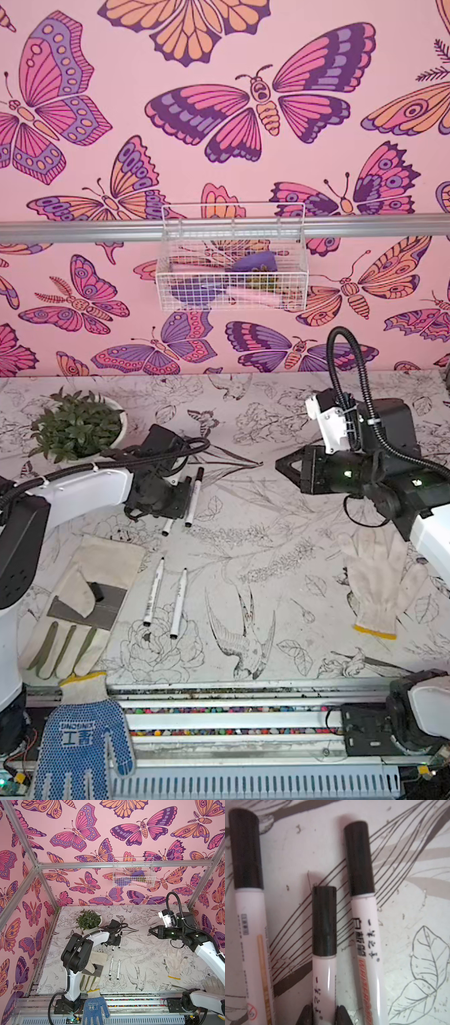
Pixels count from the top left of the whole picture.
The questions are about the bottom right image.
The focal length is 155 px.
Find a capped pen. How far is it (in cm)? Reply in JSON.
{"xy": [324, 978], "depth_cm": 8.2}
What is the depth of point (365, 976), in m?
0.09
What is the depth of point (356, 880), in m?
0.08
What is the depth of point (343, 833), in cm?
8.6
